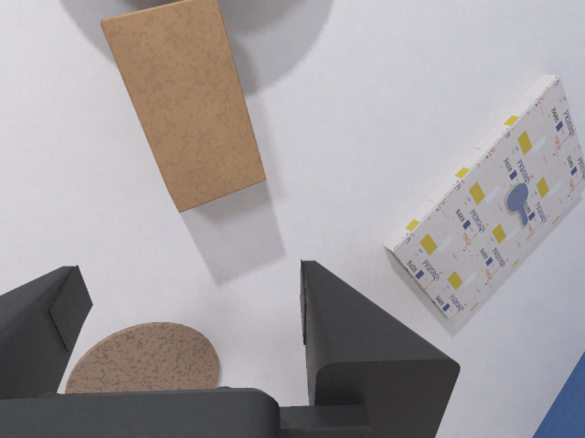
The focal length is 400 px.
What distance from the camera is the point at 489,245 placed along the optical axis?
0.36m

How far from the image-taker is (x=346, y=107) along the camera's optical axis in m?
0.26

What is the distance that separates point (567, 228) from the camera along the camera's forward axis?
42.2cm

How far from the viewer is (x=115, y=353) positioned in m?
0.25

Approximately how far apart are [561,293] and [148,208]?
0.47 meters

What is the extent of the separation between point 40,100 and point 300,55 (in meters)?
0.14

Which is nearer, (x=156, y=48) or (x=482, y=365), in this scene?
(x=156, y=48)

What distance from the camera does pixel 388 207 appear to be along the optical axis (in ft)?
1.01

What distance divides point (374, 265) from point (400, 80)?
0.14m

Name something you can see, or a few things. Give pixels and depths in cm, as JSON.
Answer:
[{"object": "key", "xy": [517, 201], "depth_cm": 34.5}, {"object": "box", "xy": [187, 99], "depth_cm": 18.2}, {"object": "coaster", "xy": [147, 361], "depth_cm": 26.5}]

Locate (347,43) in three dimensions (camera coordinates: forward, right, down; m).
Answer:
(0.246, 0.034, -0.108)

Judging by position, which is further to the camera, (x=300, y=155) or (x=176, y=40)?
(x=300, y=155)

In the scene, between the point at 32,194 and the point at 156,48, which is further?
the point at 32,194

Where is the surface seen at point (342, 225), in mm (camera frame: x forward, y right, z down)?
(296, 37, 5)

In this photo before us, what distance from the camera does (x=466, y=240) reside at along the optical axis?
34.0 centimetres

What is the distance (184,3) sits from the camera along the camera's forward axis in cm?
16.8

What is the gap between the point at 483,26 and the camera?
0.931 feet

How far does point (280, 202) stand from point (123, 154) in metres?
0.10
